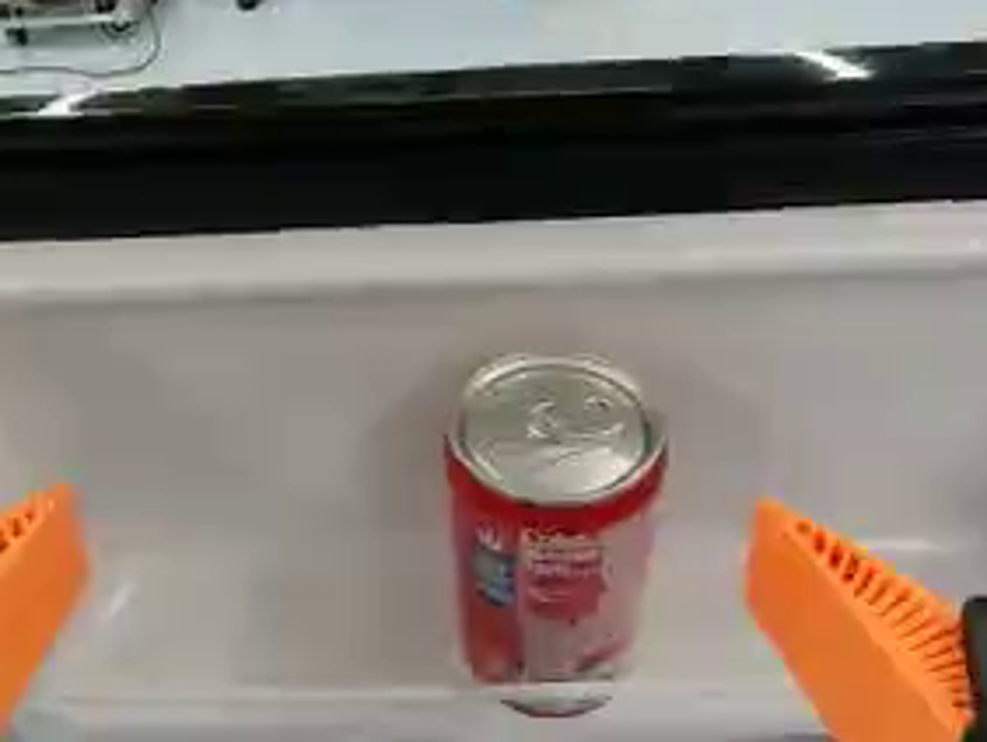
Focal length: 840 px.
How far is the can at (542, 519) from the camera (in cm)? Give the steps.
Real size ≈ 4.9 cm
Edges: (453, 519), (652, 519)
Apparent size = 652 - 453 = 199 px
Distance = focal length × real size / apparent size = 840 × 4.9 / 199 = 20.7 cm
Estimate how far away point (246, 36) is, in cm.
254.9
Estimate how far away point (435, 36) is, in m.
2.456
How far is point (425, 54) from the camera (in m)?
2.356
